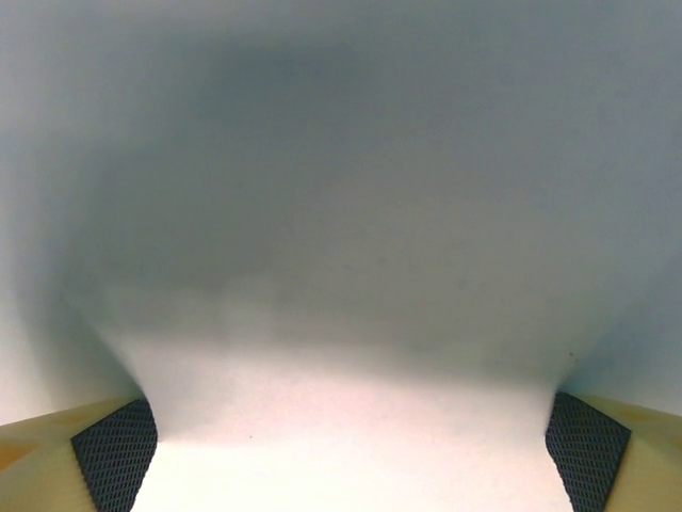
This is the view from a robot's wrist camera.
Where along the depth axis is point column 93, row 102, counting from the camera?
It's roughly 6.4cm from the lens.
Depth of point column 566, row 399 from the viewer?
I'd estimate 8.5cm.
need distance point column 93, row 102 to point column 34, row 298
Straight line: 4.0cm.
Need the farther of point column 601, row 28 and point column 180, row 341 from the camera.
Point column 180, row 341 is deeper.
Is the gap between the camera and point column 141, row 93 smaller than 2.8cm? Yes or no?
no
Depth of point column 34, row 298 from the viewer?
I'd say 7.8cm.
